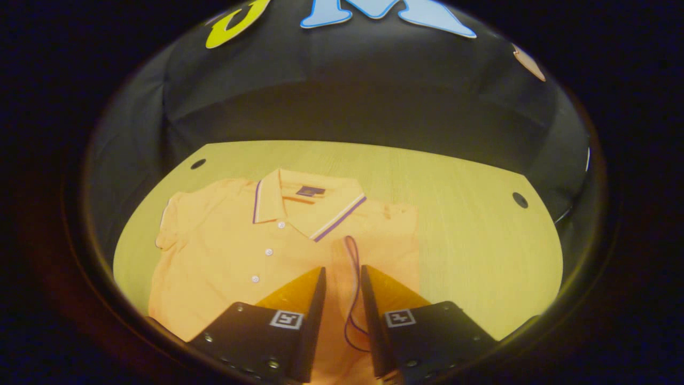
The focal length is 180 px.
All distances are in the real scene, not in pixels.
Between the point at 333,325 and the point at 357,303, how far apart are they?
0.03 m

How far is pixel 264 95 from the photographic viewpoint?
0.29m

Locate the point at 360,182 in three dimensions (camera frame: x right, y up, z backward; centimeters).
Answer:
(2.8, 2.5, -25.2)

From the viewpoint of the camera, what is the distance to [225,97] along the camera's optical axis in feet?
0.97

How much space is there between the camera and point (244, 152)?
33.4cm

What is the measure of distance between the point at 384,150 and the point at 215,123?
50.0cm

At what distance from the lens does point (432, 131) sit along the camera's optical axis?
11.65 inches

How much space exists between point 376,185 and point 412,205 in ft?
0.21

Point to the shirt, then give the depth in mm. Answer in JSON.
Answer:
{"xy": [230, 251], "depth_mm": 155}

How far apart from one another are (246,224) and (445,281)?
24.4 centimetres

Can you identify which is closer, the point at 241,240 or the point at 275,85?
the point at 241,240

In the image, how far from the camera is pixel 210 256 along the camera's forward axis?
0.477ft

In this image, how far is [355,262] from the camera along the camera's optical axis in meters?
0.16

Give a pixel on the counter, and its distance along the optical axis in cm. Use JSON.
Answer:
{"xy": [470, 224], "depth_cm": 18.3}

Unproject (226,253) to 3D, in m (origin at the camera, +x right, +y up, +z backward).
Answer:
(-0.133, -0.073, -0.153)

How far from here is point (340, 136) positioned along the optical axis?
360mm

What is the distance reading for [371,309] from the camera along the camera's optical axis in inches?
3.13

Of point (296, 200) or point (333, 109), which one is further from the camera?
point (333, 109)

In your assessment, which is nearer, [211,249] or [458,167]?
[211,249]
